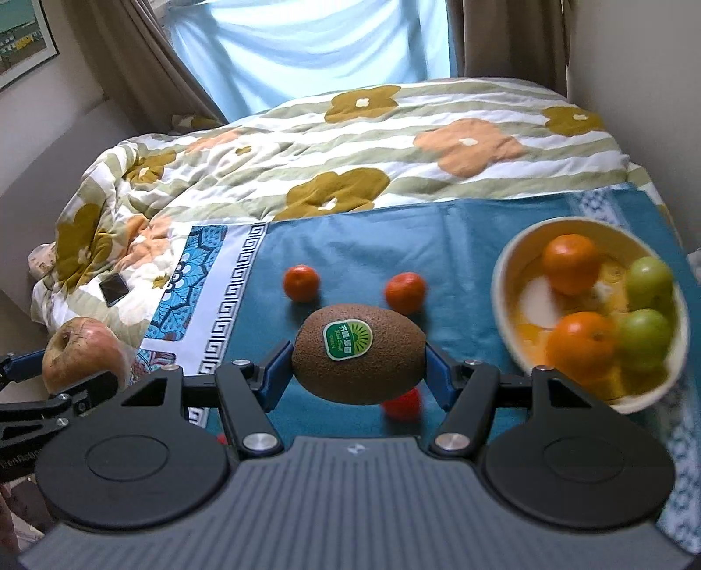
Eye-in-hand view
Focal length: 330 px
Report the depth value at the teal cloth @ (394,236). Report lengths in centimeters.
Roughly 36.0 centimeters from the viewpoint.
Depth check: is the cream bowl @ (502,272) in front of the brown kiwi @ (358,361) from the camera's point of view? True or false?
False
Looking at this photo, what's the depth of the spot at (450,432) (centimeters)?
About 6.1 centimeters from the camera.
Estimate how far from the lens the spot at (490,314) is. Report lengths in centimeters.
Depth: 27.0 centimeters.
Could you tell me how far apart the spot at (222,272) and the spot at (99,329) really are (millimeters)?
That's roughly 228 millimeters.
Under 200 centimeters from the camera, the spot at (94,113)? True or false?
True
